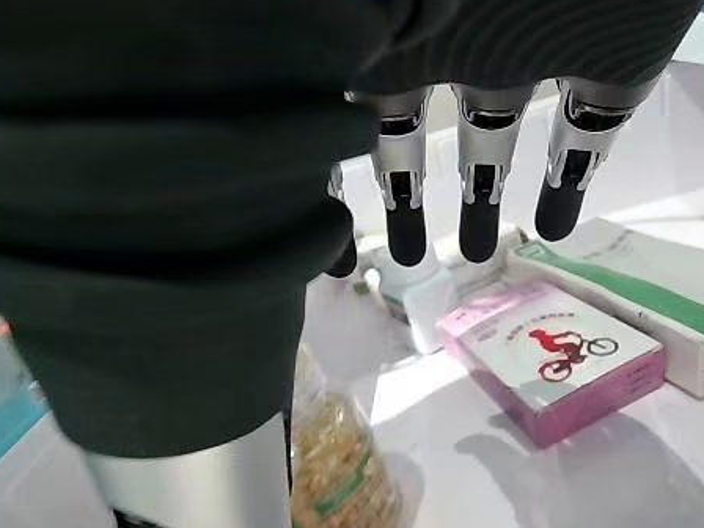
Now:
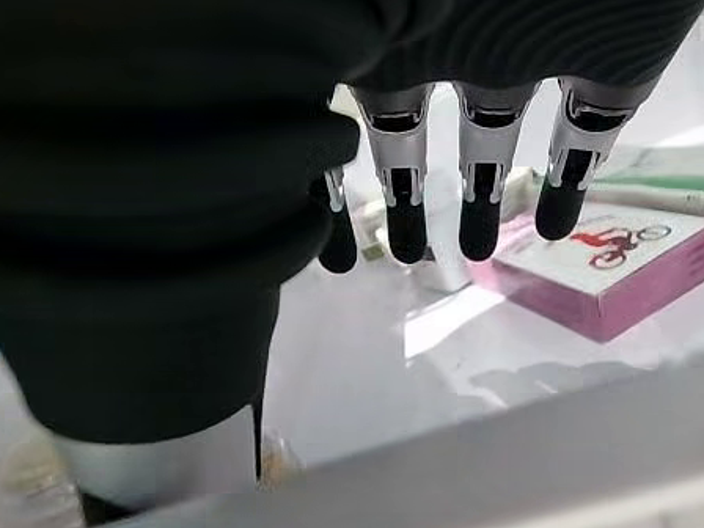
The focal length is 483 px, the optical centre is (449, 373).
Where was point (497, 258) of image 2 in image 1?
[463, 339]
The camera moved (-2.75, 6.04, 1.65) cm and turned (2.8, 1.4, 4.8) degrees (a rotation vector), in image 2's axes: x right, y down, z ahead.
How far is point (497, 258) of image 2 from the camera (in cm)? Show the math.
Same point in image 1: (463, 339)
Lens distortion: small
Corrected for the turn = (463, 339) rotated by (-2.8, -1.4, -4.8) degrees = (449, 362)
Parallax in y = 362 - 258 = 104 px
Pixels from centre = 362 - 373 = -11 px
Depth = (focal length · move down - pixels from centre · move ahead) / parallax = (483 · 6.04 - (-11) · 1.65) / 104 = (2917.32 - (-18.15)) / 104 = 2935.47 / 104 = 28.2 cm
